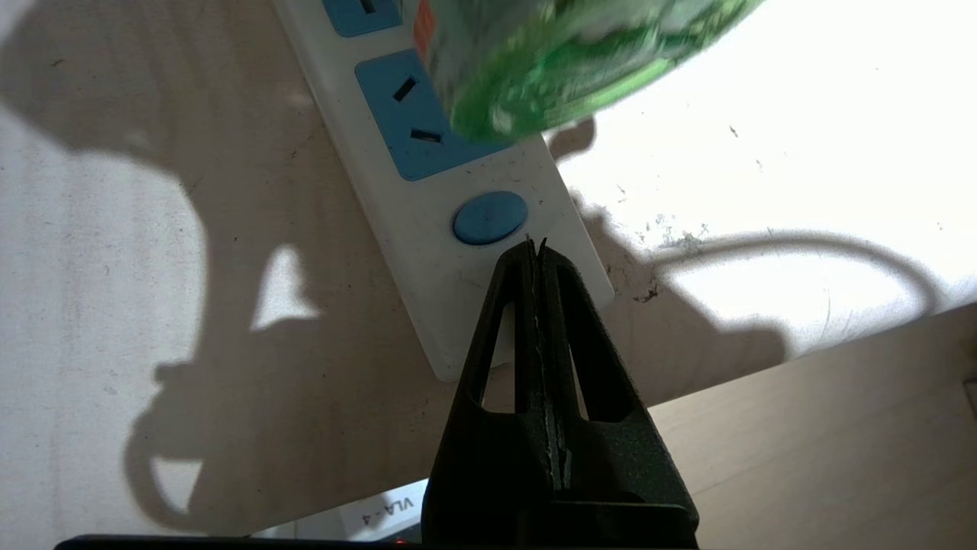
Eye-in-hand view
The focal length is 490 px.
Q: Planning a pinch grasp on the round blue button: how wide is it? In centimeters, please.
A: 1.4
